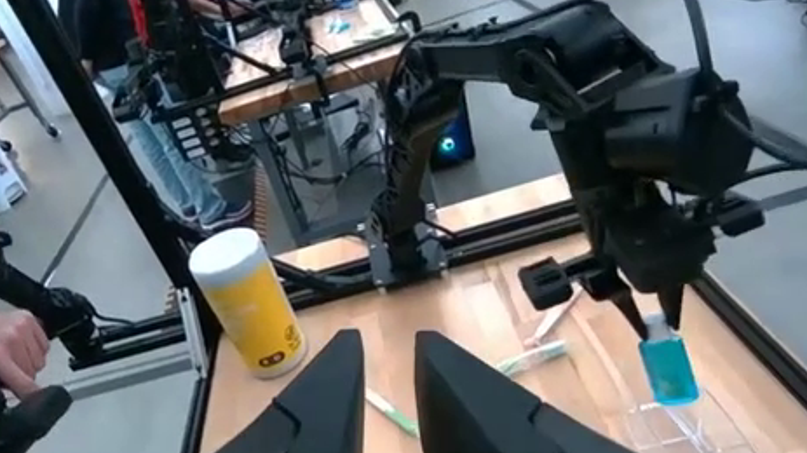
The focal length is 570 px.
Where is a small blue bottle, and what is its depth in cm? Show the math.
Location: (663, 351)
Opposite edges: (646, 367), (685, 354)
Apparent size = sqrt((685 - 646)^2 + (367 - 354)^2) = 41 px
True size: about 3.4 cm
Depth = focal length * true size / apparent size = 570 * 3.4 / 41 = 47.3 cm
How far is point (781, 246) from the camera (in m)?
1.890
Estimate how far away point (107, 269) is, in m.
3.189
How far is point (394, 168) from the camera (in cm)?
76.6
